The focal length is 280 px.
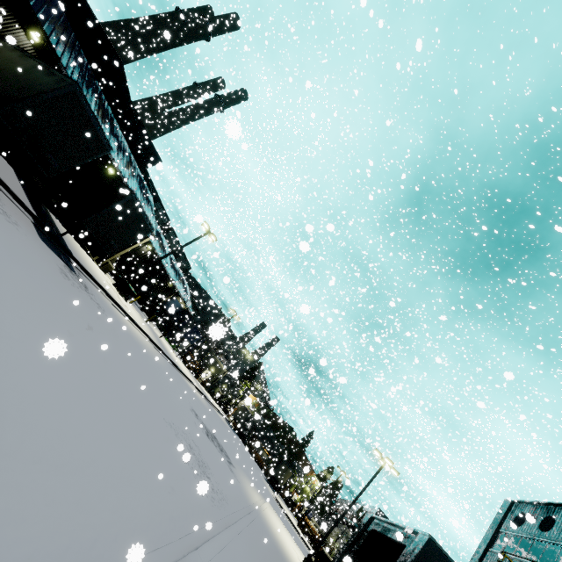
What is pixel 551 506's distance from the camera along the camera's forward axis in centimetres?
1870

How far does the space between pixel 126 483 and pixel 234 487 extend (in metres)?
13.5

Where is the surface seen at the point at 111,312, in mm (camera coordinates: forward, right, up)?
(17031, -10299, -1889)

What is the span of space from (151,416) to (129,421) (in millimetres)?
2639

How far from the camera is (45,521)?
11.6 ft

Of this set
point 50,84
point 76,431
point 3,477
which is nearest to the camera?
point 3,477

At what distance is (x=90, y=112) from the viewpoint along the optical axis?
1116cm

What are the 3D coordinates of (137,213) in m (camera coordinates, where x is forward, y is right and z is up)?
(15.24, -7.79, 3.64)

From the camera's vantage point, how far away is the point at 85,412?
6.28 meters

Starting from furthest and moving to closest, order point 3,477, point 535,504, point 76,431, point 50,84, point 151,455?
point 535,504, point 50,84, point 151,455, point 76,431, point 3,477

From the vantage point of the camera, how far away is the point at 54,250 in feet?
45.5

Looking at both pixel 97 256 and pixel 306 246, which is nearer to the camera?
pixel 306 246

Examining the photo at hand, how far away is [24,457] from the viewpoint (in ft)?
12.7

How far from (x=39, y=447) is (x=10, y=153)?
24.0m

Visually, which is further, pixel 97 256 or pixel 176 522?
pixel 97 256

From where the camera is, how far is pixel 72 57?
60.4 ft

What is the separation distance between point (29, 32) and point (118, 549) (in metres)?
29.1

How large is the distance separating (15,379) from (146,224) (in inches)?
497

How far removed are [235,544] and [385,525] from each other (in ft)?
27.8

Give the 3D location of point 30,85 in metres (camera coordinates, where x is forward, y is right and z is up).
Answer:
(10.35, -9.24, 7.20)

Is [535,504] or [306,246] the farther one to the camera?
[535,504]

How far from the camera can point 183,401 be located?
20203mm

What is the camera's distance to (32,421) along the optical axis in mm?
4500
